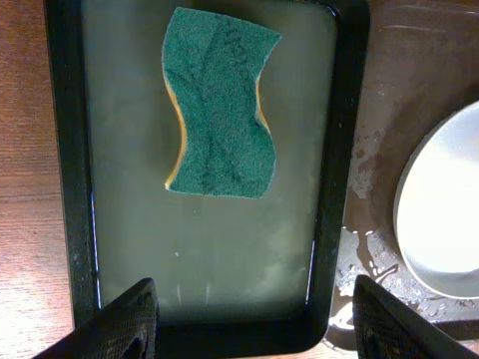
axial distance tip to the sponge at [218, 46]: 14.5 centimeters
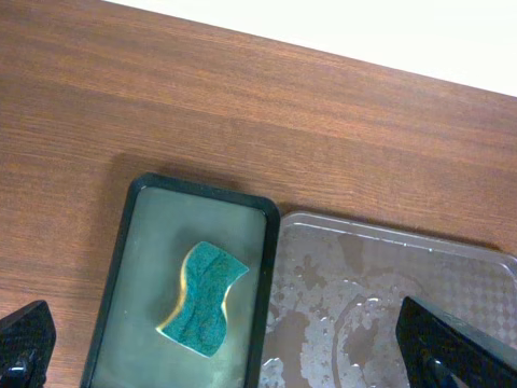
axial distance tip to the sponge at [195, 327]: 21.4 centimeters
